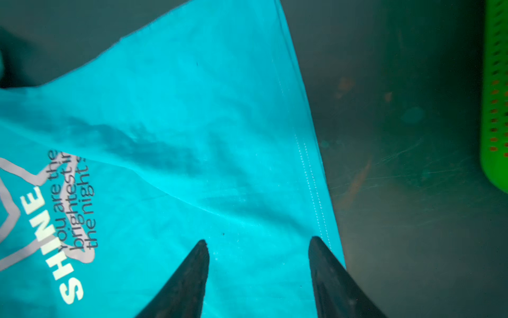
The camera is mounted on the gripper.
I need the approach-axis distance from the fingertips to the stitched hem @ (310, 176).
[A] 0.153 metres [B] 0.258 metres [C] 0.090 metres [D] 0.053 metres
[C]
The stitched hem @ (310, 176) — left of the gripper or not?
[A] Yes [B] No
[B]
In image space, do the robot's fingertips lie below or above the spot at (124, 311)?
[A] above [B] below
[A]
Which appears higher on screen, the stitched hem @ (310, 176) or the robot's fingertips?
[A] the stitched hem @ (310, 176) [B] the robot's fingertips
[A]
